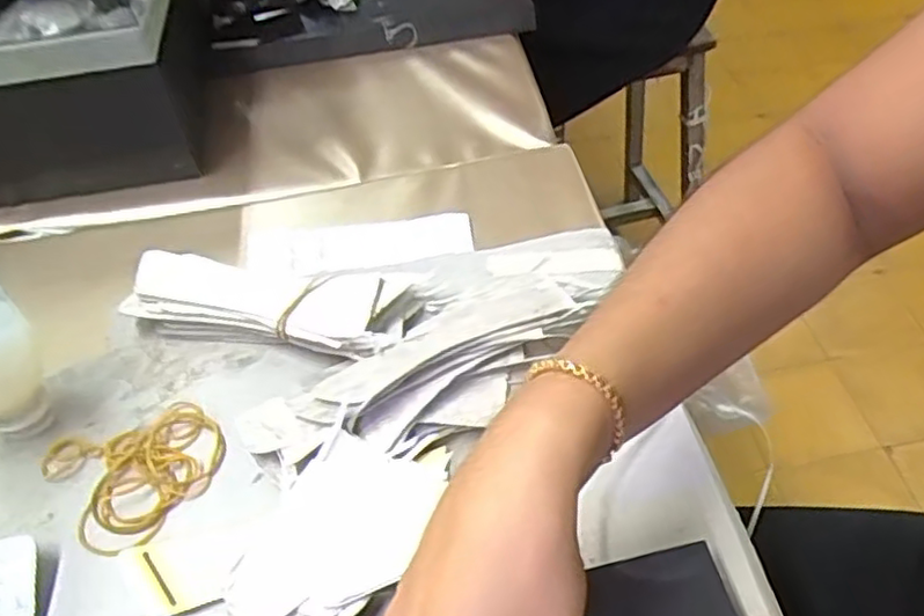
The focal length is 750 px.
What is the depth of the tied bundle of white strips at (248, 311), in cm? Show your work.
Opposite edges: (121, 303), (395, 340)
Real size ≈ 16.8 cm
Apparent size = √((395 − 121)² + (340 − 303)²) = 276 px
Distance = focal length × real size ÷ apparent size = 750 × 16.8 ÷ 276 = 45.7 cm
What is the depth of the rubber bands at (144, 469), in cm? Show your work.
Opposite edges: (49, 481), (214, 419)
Real size ≈ 9.4 cm
Apparent size = √((214 − 49)² + (481 − 419)²) = 176 px
Distance = focal length × real size ÷ apparent size = 750 × 9.4 ÷ 176 = 40.1 cm
